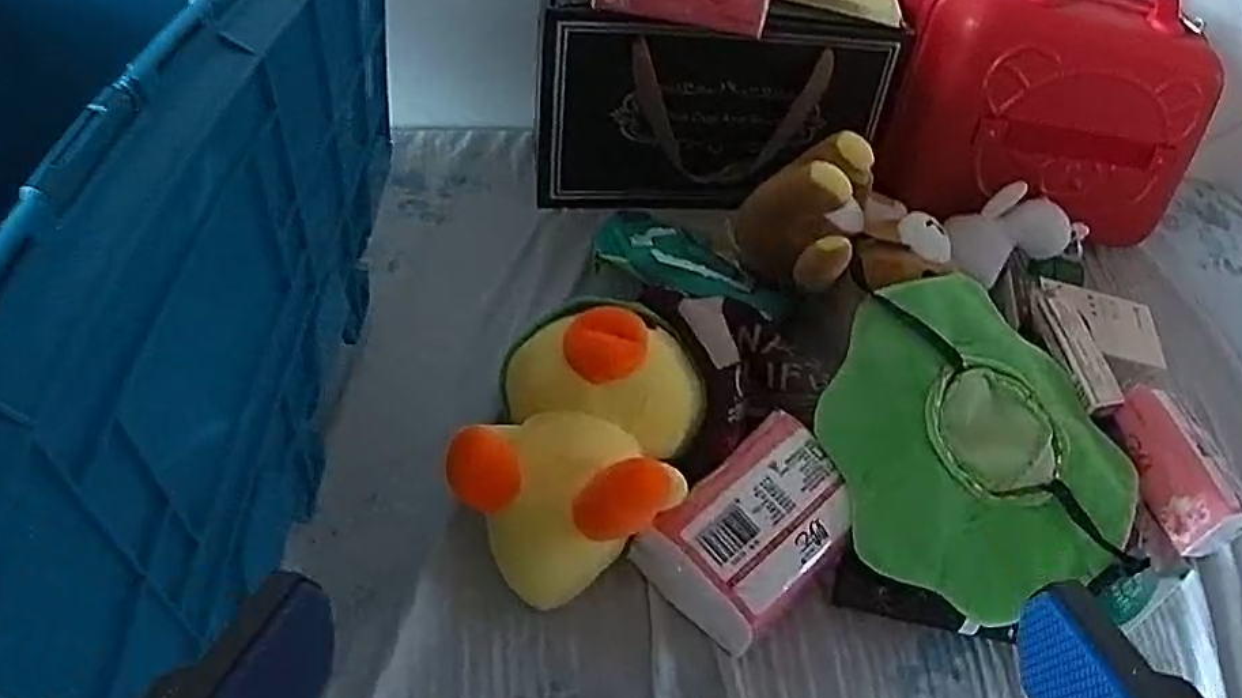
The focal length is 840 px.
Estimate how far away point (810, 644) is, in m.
0.431
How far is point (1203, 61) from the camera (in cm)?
58.2
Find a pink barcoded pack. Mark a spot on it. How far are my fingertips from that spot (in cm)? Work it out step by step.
Where the fingertips would meet: pixel (672, 550), depth ≈ 13.1 cm
Pink barcoded pack: pixel (755, 532), depth ≈ 41.8 cm
Forward = object depth − fingertip depth = 41.8 − 13.1 = 28.7 cm
Right of the fingertips ≈ 4.2 cm
Down from the fingertips ≈ 6.8 cm
Distance = √(forward² + right² + down²) = √(28.7² + 4.2² + 6.8²) = 29.8 cm
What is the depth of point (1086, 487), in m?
0.456
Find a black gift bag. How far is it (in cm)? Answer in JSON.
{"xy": [714, 117], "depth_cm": 61.6}
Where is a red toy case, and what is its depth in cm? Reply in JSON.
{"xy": [1061, 104], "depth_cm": 59.8}
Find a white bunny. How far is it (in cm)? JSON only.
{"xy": [1014, 226], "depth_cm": 63.5}
